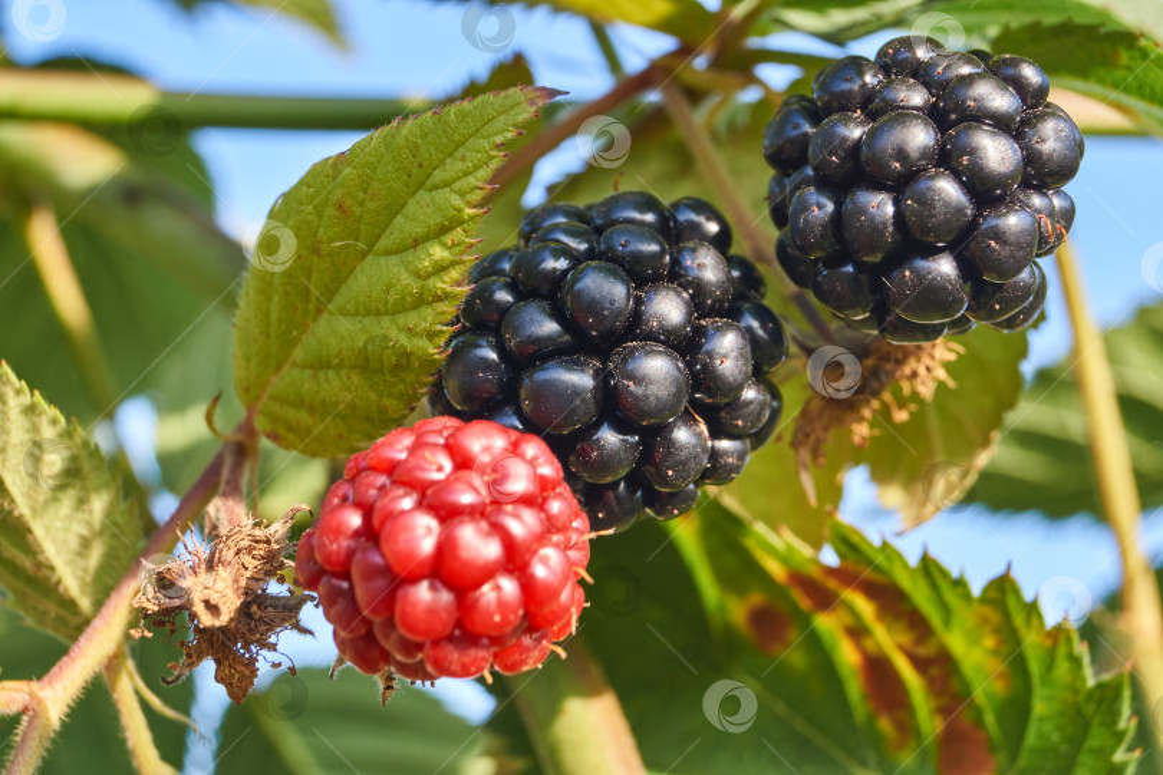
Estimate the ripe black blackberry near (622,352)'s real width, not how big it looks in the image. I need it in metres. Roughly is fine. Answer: 0.02 m.
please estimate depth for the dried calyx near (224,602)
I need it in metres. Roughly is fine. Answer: 0.10 m.
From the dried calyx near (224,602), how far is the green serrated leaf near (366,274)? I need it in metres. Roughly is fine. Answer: 0.02 m.
